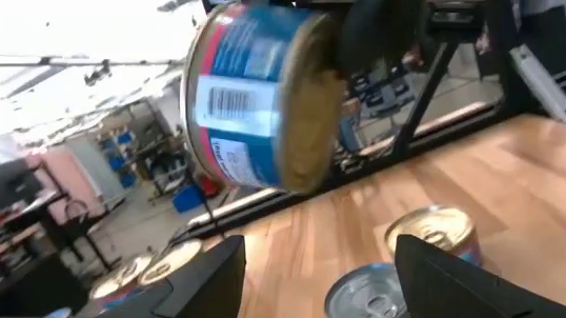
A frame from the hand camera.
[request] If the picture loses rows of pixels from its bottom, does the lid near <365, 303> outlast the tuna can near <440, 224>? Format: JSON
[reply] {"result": "no"}
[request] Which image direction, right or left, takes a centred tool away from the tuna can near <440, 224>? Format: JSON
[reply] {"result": "left"}
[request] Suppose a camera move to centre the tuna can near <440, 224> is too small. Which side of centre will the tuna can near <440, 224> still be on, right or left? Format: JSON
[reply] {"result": "right"}
